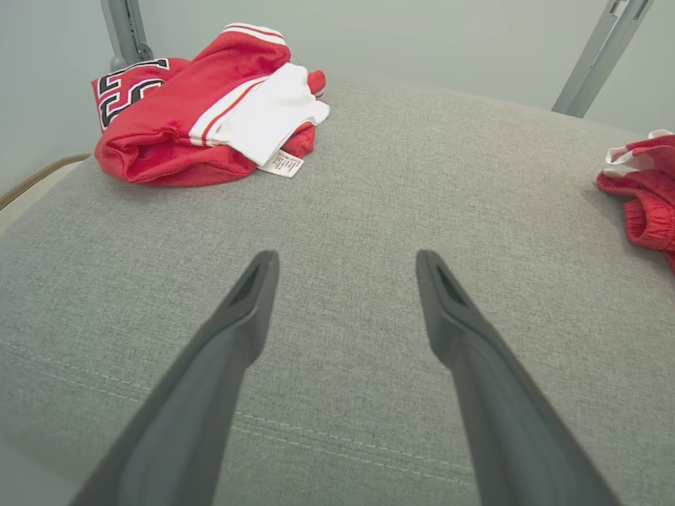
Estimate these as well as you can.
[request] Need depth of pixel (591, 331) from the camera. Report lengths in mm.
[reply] Roughly 218 mm.
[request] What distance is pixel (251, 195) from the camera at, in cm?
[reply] About 26.2 cm.
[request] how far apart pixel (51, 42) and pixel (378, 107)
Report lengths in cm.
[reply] Just about 58.2 cm.
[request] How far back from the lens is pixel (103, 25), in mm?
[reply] Close to 644 mm.
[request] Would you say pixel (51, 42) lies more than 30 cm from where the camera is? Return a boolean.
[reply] True
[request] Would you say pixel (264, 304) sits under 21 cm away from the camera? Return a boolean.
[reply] True
